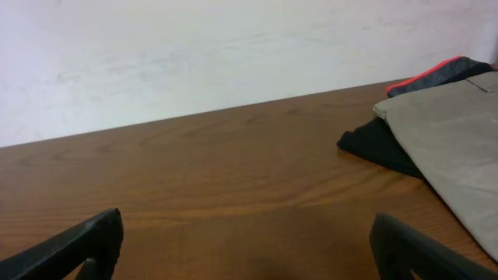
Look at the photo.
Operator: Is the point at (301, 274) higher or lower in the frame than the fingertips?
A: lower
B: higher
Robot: A: lower
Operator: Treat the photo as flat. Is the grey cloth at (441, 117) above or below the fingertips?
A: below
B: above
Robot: B: above
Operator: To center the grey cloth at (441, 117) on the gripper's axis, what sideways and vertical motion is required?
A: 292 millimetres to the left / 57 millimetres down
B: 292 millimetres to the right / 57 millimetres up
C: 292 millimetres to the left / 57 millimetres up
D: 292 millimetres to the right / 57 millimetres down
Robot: D: 292 millimetres to the right / 57 millimetres down
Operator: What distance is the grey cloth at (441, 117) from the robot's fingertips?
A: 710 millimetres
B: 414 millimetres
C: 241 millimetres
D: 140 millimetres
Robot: B: 414 millimetres
